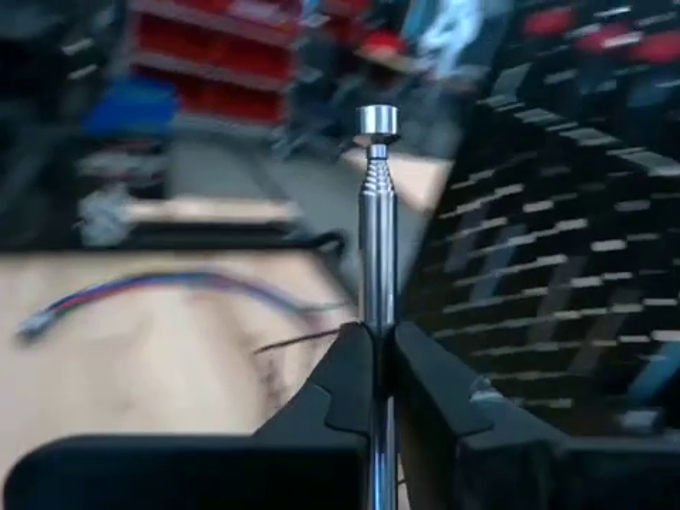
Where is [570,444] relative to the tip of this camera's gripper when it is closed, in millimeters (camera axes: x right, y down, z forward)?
(9, -4, -73)

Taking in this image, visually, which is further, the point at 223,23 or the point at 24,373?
the point at 223,23

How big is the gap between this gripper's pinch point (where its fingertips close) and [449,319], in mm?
262

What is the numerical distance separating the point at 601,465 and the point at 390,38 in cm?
424.3

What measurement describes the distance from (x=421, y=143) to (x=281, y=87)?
1.213m

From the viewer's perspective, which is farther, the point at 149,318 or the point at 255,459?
the point at 149,318

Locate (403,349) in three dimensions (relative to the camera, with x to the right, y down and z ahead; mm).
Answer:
(12, 18, 87)

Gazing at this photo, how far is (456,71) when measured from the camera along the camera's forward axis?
3.473 metres

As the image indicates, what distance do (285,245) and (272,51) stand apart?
2978 mm

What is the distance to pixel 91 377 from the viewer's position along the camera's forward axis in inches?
17.05

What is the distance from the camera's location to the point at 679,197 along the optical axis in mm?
205

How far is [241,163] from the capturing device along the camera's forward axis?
3377 mm

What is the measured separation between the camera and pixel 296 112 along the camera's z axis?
381.5 cm

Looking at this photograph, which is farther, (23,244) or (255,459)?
(23,244)

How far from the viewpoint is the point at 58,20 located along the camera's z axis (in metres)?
0.309

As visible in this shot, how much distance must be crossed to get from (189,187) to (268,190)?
526 mm

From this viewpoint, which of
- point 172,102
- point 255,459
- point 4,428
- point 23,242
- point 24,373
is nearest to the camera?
point 255,459

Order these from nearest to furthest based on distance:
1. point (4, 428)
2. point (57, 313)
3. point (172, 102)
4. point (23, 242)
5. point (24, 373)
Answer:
point (4, 428), point (24, 373), point (57, 313), point (23, 242), point (172, 102)

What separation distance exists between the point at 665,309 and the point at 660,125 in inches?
3.34

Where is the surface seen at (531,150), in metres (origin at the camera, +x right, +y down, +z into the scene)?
(0.114, -0.062, 0.273)

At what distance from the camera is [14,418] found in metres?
0.375

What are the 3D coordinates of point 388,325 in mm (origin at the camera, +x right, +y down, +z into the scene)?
(11, 15, 100)

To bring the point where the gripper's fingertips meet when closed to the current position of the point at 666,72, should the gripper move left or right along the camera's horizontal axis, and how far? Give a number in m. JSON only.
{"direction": "right", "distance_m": 0.137}

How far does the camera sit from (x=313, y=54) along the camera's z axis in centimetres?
364.4

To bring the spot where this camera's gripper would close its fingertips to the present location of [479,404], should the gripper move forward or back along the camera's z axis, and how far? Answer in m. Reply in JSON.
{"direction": "back", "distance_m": 0.043}

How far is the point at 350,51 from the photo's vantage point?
12.537 feet

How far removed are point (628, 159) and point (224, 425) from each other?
0.384m
